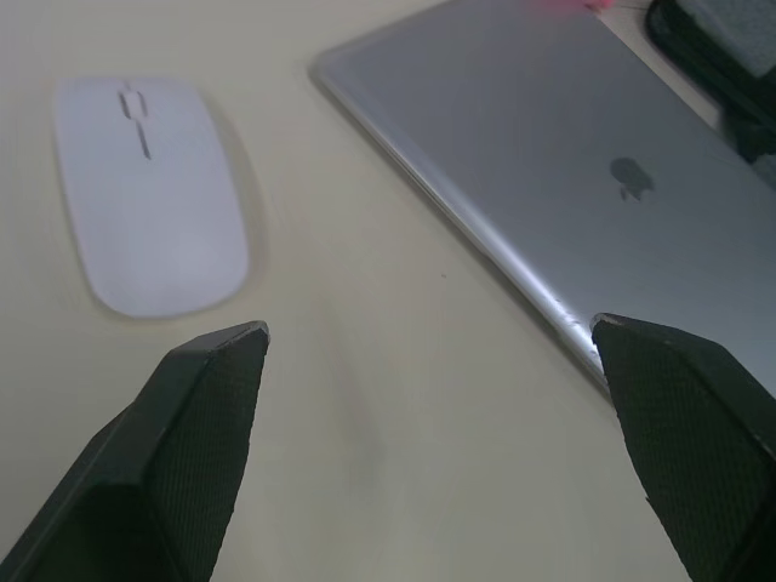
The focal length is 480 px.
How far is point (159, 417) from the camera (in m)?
0.061
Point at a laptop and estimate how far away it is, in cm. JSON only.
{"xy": [608, 200], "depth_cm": 26.6}
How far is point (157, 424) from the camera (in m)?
0.060
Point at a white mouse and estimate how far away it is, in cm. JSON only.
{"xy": [147, 176], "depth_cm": 19.7}
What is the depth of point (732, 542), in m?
0.061
